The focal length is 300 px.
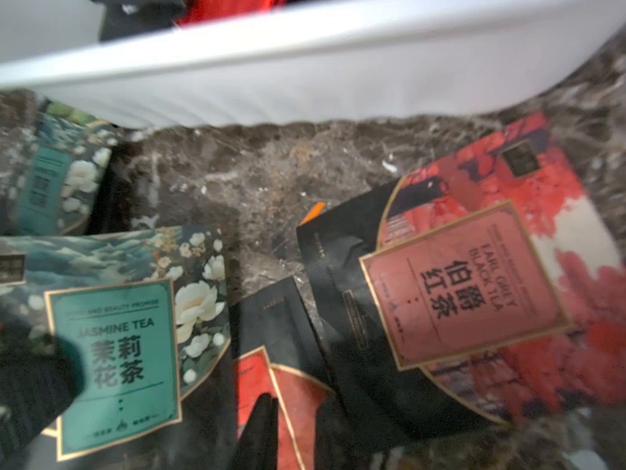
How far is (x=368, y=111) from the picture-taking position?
0.10 meters

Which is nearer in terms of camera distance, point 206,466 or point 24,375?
point 24,375

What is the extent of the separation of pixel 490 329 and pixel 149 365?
115mm

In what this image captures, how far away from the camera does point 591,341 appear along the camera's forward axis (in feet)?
0.30

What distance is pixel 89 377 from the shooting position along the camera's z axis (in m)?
0.09

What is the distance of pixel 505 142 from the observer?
0.341 ft

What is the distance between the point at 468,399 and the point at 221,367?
0.09 m

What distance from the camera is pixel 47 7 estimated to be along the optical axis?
13.3cm

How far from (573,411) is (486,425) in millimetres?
24

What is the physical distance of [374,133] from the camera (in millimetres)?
119

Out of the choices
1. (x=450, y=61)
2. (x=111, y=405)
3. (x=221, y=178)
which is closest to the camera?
(x=450, y=61)

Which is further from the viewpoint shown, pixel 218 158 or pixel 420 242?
pixel 218 158

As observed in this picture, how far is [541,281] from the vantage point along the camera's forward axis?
9.7 cm

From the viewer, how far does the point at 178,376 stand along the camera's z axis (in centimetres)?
10.9

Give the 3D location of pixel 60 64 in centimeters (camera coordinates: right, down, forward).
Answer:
(-7.2, -4.5, 8.0)

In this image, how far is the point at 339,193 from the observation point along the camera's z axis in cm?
12.2

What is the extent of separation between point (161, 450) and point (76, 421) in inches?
1.16

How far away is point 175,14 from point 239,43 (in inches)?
3.34

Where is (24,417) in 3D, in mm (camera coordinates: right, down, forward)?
(-81, 48, 79)

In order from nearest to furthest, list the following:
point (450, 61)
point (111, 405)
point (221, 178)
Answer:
point (450, 61), point (111, 405), point (221, 178)

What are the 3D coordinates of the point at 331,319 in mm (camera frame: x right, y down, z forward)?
(7, 30, 116)

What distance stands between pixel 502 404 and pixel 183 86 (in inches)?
5.27
